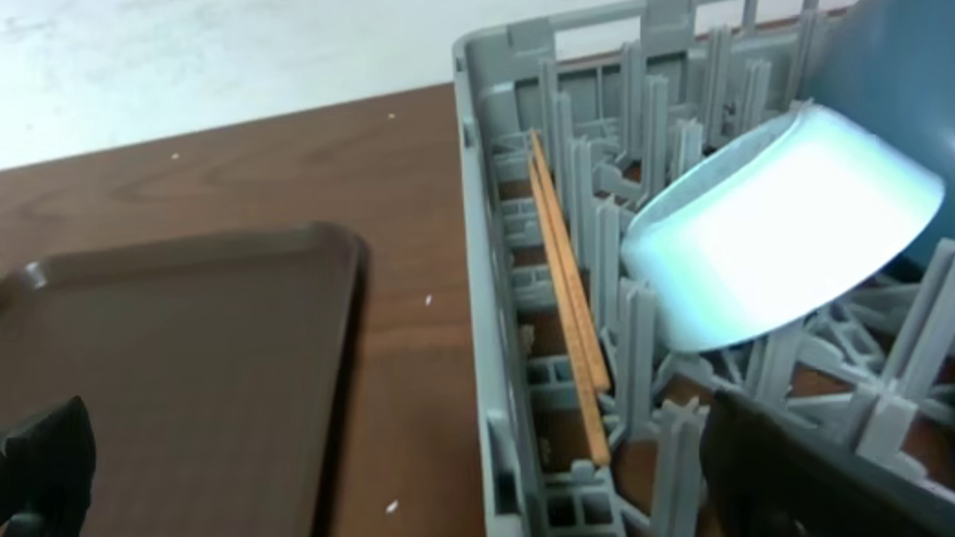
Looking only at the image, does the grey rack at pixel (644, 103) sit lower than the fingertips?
no
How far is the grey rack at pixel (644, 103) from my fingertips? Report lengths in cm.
31.3
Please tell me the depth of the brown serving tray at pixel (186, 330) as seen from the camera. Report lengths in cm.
38.9
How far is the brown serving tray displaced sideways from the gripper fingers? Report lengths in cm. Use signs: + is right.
-14.0
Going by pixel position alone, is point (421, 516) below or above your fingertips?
below
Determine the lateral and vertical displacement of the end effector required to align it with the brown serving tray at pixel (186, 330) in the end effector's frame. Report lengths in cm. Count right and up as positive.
(-14.0, -15.1)
